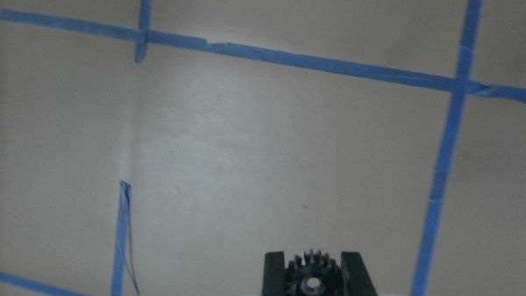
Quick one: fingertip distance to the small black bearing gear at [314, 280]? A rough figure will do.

About 0.01 metres

